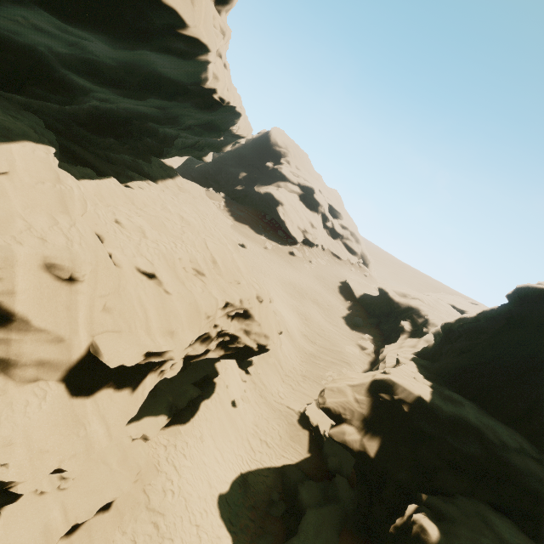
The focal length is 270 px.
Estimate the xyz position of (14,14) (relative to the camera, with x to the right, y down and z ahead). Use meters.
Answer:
(-6.86, -6.89, 7.26)

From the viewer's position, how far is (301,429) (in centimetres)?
1762

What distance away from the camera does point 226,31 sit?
11148mm

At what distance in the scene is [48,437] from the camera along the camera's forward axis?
5945 millimetres

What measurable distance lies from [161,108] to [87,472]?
16.2m

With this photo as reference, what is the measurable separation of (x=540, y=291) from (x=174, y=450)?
20.2 m

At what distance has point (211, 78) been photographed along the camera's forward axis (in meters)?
11.8

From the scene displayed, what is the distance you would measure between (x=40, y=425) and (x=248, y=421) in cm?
1266

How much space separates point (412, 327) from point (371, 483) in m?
23.6

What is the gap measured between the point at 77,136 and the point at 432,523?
26401 mm

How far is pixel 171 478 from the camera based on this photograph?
432 inches

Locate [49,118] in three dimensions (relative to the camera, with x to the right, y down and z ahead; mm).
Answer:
(-13994, -9660, 17125)

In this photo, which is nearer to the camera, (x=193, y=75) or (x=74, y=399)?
(x=74, y=399)

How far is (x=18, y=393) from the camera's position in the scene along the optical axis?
616cm

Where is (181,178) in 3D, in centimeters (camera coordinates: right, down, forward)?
(-966, -993, 2902)

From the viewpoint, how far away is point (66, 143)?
54.9 feet

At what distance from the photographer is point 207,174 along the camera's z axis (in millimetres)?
64562

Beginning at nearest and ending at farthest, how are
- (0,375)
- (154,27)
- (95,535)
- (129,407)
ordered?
(0,375), (154,27), (129,407), (95,535)

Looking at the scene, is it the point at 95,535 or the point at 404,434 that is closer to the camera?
the point at 95,535

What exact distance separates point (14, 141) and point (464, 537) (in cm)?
1813

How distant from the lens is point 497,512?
31.4 feet

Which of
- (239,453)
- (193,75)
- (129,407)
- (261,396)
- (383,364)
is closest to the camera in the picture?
(129,407)

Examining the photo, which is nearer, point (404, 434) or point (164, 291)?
point (164, 291)
